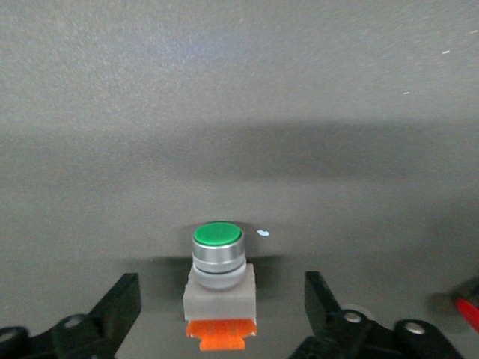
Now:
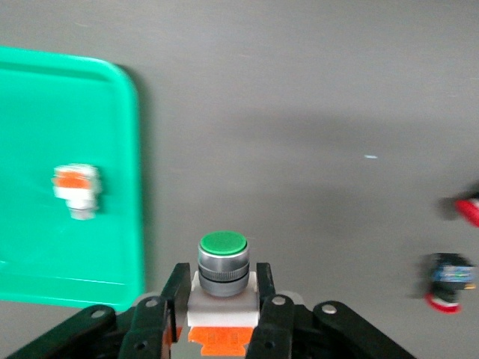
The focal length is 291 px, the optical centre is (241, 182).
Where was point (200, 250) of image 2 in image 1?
moved
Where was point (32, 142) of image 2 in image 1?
out of view
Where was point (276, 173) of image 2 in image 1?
[81, 280]
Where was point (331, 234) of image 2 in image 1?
out of view
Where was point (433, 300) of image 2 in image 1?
out of view
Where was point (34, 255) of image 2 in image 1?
out of view
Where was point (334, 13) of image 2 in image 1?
out of view
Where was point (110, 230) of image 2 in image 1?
out of view
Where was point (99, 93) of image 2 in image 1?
out of view
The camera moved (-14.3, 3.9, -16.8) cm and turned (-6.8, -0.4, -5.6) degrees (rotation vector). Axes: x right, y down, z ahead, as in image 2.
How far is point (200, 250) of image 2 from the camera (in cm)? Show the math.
In image 1: it moved, so can't triangulate
Depth by eye ≈ 14.4 cm
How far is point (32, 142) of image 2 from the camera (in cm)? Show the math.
In image 1: out of view, so can't triangulate
Depth by eye ≈ 34.2 cm
